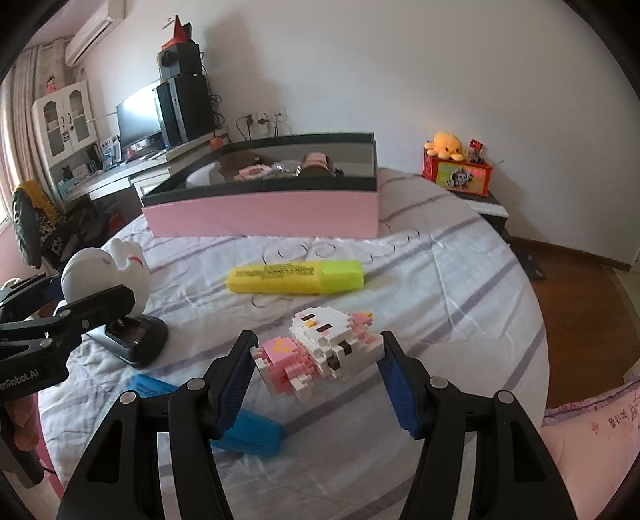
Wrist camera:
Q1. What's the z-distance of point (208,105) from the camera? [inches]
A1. 40.4 inches

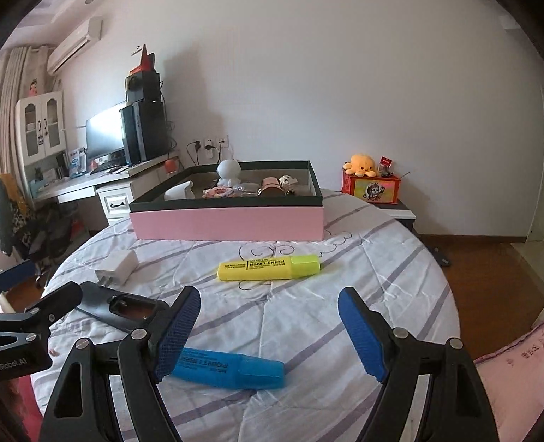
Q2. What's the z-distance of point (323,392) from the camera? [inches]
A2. 4.0 inches

